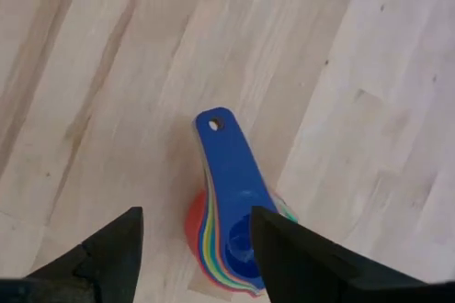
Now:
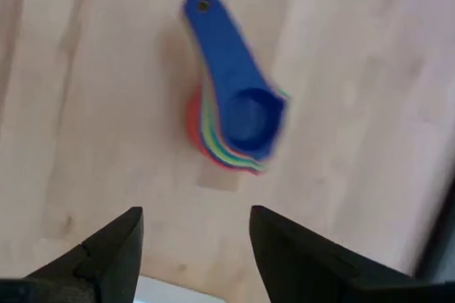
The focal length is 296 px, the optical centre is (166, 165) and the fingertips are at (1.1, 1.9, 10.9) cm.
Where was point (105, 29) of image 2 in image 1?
[115, 123]
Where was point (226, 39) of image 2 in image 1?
[236, 160]
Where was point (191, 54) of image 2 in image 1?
[199, 161]
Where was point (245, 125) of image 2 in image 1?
[245, 250]
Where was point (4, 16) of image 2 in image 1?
[14, 102]
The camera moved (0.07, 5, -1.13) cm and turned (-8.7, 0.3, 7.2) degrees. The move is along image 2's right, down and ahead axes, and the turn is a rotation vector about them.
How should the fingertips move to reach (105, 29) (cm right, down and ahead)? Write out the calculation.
Same point in image 1: (115, 123)
Lens distortion: small
Without the rotation = (115, 123) rotated by (8.7, -0.3, -7.2) degrees = (104, 83)
Parallax in y = 83 - 29 = 54 px
Pixels from centre = 83 - 165 = -82 px
Depth = (focal length · move down - pixels from centre · move ahead) / parallax = (296 · 5 - (-82) · (-1.13)) / 54 = (1480 - 92.66) / 54 = 1387.34 / 54 = 25.7 cm
Right of the camera = (x - centre x) · depth / focal length = (105 - 166) · 25.7 / 296 = -5.3 cm
Down from the camera = (y - centre y) · depth / focal length = (29 - 165) · 25.7 / 296 = -11.8 cm
Offset = (right, down, depth) - fingertips = (-5.3, -11.8, 25.7) - (1.1, 1.9, 10.9) = (-6.4, -13.7, 14.8) cm
If I closed now, would that point be between the fingertips? no
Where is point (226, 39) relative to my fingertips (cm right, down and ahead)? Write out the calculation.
Same point in image 1: (236, 160)
Lens distortion: small
Without the rotation = (236, 160) rotated by (8.7, -0.3, -7.2) degrees = (231, 106)
Parallax in y = 106 - 39 = 67 px
Pixels from centre = 106 - 165 = -59 px
Depth = (focal length · move down - pixels from centre · move ahead) / parallax = (296 · 5 - (-59) · (-1.13)) / 67 = (1480 - 66.67) / 67 = 1413.33 / 67 = 21.1 cm
Right of the camera ≈ 4.3 cm
Down from the camera ≈ -9.1 cm
Offset = (right, down, depth) - fingertips = (4.3, -9.1, 21.1) - (1.1, 1.9, 10.9) = (3.2, -11.0, 10.2) cm
If I closed now, would that point be between the fingertips? no
